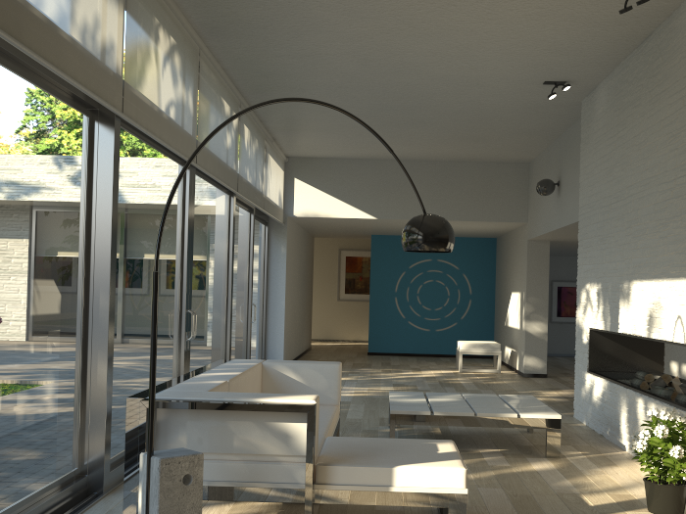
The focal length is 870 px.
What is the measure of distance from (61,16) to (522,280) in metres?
9.59

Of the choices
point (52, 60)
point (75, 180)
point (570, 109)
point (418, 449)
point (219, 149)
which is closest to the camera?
point (52, 60)

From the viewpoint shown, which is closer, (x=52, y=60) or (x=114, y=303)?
(x=52, y=60)

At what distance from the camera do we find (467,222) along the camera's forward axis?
1260 cm

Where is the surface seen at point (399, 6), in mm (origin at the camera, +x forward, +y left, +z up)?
(5810, -376, 1664)

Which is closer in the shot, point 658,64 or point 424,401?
point 658,64

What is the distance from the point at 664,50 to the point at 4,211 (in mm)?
4354

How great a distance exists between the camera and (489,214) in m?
12.3

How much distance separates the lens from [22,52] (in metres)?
3.81

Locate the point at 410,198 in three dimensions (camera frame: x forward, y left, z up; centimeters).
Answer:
(1240, -96, 84)

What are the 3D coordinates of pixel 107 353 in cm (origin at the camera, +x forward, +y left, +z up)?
(476, 128, -53)

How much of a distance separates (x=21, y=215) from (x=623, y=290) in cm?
456

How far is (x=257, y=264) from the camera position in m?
11.7

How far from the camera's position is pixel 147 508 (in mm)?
3423

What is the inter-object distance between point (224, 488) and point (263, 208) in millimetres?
6722

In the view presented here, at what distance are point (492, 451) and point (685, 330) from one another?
69.2 inches

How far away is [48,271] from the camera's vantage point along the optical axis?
14.0 feet

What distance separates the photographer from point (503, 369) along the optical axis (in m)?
13.4

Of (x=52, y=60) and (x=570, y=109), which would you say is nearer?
(x=52, y=60)

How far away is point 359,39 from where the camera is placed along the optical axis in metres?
6.60

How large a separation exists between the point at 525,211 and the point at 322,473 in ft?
29.5

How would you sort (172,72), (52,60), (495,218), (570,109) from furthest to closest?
(495,218), (570,109), (172,72), (52,60)

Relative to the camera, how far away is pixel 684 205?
5351 millimetres
